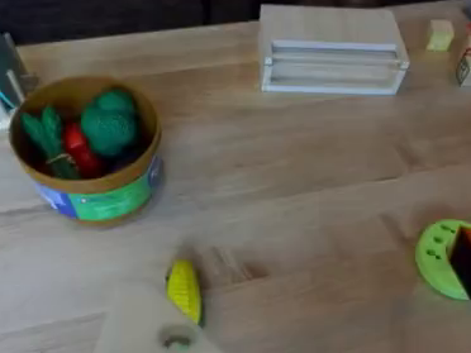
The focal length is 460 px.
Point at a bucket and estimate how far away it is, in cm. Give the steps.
Location: (100, 200)
Edge pixels: (85, 77), (85, 223)
Span in the image = 223 − 77 = 146 px
True span ≈ 15.0 cm
Depth = focal length × true span ÷ span in the image = 460 × 15.0 ÷ 146 = 47.3 cm
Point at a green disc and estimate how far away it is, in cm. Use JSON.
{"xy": [438, 237], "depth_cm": 49.0}
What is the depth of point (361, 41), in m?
0.600
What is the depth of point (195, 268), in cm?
47.3
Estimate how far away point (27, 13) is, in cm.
207.6
